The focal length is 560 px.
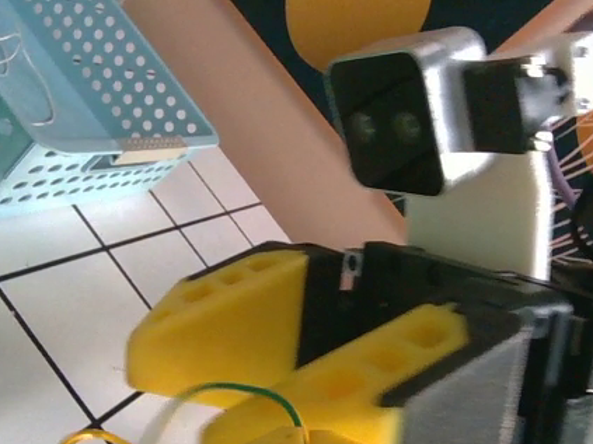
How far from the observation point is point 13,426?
0.263 metres

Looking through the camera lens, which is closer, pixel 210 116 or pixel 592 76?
pixel 592 76

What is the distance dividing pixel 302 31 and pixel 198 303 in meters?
0.605

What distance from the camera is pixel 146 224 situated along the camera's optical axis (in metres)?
0.460

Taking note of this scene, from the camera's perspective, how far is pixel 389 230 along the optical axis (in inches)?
27.51

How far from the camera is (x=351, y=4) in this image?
68.1cm

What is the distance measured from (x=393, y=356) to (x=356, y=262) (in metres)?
0.075

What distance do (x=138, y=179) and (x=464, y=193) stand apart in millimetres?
326

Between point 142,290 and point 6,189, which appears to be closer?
point 6,189

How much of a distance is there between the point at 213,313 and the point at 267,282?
0.063 feet

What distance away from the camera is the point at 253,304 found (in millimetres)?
165

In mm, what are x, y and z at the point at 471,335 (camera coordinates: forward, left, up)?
(116, -37, -24)

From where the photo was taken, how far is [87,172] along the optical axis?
361 mm

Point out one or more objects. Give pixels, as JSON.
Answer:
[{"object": "yellow cable", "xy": [91, 434]}, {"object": "thin green cable", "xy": [279, 399]}]

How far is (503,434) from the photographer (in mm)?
116

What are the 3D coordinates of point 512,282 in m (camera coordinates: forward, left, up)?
(0.146, -0.057, -0.016)

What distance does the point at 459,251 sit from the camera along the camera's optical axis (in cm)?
17.2

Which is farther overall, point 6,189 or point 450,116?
point 6,189
